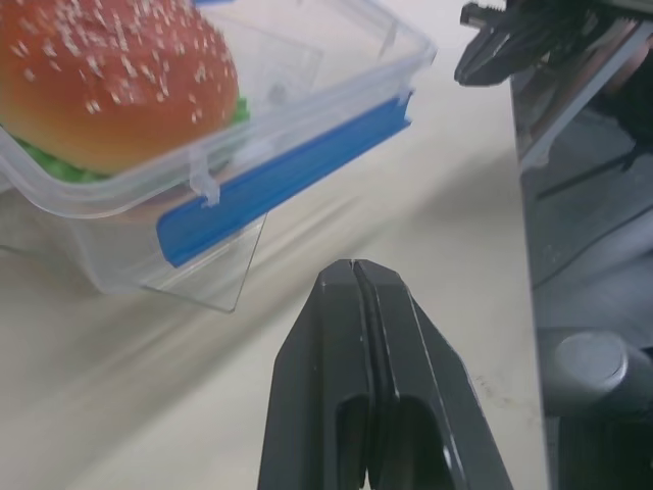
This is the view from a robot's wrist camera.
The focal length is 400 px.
Let me check the distance from the surface at [171, 355] to the surface at [478, 152]. Roughly is fine.

27 centimeters

checking depth order, the surface at [115, 400] or the surface at [478, 152] nearer the camera?

the surface at [115, 400]

Guess how far the surface at [171, 355] is from the lens. Roughly is fine.

18 centimeters

Which one is deeper in the image, the surface at [377, 310] or the surface at [540, 432]?

the surface at [540, 432]

Is the surface at [314, 242] more distant from the camera than 17 centimeters?

yes

Check whether the distance from the camera to the surface at [429, 237] is below 63 centimeters.

yes

